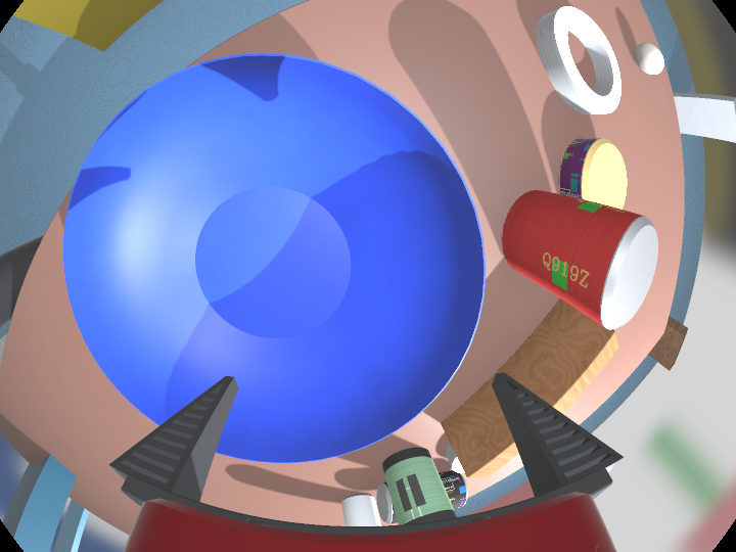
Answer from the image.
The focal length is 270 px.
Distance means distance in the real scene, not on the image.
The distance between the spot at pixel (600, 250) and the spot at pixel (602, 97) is 7.0 inches.
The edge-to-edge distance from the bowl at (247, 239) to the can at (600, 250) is 2.5 inches.
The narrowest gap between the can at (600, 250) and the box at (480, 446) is 2.4 inches.
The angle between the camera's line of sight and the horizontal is 66 deg.
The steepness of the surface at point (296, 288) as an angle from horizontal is 0 deg.
